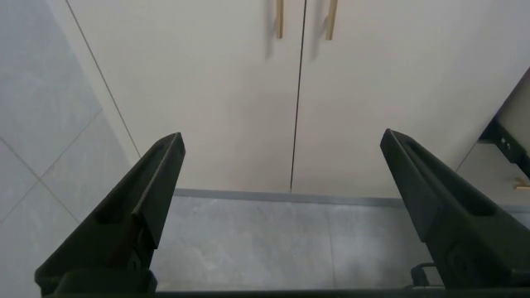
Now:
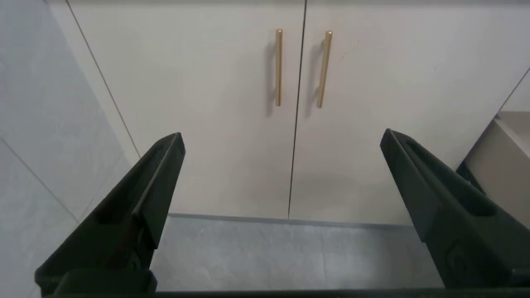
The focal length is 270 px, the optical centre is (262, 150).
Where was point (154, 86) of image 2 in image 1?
[131, 16]
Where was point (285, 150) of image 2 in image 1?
[287, 103]
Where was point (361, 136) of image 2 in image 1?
[376, 82]
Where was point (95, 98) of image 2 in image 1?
[63, 35]
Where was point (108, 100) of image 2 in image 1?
[78, 38]
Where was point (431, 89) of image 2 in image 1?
[463, 14]
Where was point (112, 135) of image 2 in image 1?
[86, 86]
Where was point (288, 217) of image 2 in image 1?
[290, 191]
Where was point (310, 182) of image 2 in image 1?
[315, 146]
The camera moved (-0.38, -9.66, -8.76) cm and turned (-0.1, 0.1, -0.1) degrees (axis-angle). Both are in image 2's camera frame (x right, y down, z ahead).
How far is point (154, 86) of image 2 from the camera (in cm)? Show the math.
Match in image 1: (131, 16)
Lens distortion: small
Corrected for the turn = (131, 16) rotated by (0.1, -0.1, 0.1) degrees = (131, 15)
Shift in y = 15 - 86 = -71 px
Pixels from centre = 15 - 150 = -135 px
Depth = (focal length · move down - pixels from centre · move ahead) / shift = (270 · (-9.66) - (-135) · (-8.76)) / (-71) = (-2608.2 - 1182.6) / (-71) = -3790.8 / (-71) = 53.4 cm
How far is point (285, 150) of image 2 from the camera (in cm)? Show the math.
Match in image 1: (287, 103)
Lens distortion: small
Corrected for the turn = (287, 103) rotated by (0.1, -0.1, 0.1) degrees = (287, 103)
Shift in y = 103 - 150 = -47 px
Pixels from centre = 103 - 150 = -47 px
Depth = (focal length · move down - pixels from centre · move ahead) / shift = (270 · (-9.66) - (-47) · (-8.76)) / (-47) = (-2608.2 - 411.72) / (-47) = -3019.92 / (-47) = 64.3 cm
